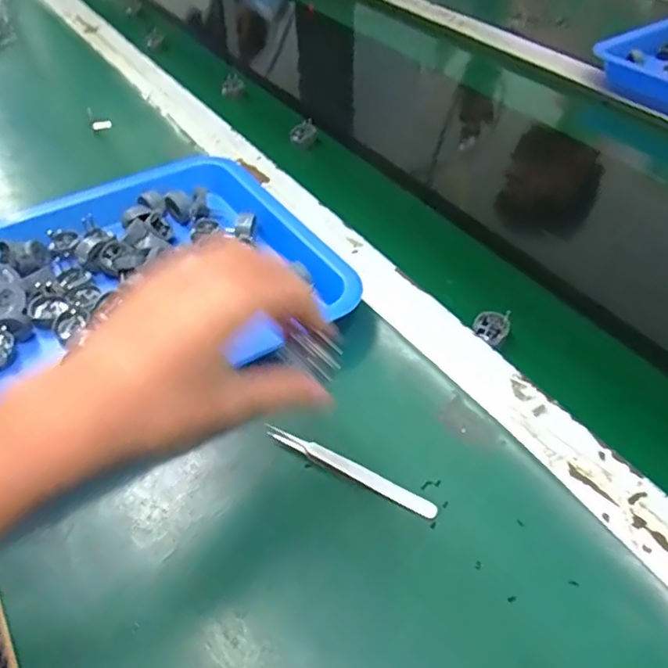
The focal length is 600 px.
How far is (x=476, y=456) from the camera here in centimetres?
37.2

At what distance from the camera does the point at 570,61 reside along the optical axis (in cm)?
82.2

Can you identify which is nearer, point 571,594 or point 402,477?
point 571,594

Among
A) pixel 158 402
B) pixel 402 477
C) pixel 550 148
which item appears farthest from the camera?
pixel 550 148

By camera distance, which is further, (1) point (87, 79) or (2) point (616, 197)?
(2) point (616, 197)

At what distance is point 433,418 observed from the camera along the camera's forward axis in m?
0.392

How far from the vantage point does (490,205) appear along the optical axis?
146.3 cm

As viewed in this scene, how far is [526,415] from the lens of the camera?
0.398 metres

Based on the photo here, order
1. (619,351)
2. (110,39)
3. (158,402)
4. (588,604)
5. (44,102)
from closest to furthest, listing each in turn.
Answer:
(158,402) → (588,604) → (619,351) → (110,39) → (44,102)

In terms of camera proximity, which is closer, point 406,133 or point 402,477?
point 402,477

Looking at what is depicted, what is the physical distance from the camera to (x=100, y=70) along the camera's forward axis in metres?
1.044

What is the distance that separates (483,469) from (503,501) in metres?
0.022

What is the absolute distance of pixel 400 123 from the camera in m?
1.399

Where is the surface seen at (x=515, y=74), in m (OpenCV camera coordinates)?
(0.376, -0.539, 1.256)

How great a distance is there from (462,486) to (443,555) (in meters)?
0.044

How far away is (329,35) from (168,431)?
3.957 feet

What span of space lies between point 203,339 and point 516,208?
1.299 meters

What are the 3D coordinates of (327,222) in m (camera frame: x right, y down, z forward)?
(-0.006, -0.102, 0.551)

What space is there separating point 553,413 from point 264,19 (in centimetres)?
237.1

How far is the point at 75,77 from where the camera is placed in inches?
40.48

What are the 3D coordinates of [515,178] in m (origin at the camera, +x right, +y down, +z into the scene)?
(0.418, -0.357, 1.389)

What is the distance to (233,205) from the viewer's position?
0.585m
